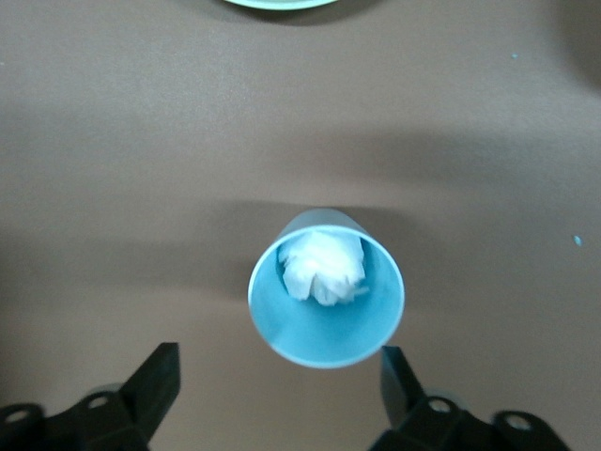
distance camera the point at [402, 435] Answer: 3.4 in
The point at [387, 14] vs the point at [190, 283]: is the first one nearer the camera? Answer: Yes
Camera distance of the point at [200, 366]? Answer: 11.2 in
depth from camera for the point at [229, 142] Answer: 9.4 in
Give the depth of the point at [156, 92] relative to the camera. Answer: 9.1 in
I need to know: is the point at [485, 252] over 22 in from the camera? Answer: No
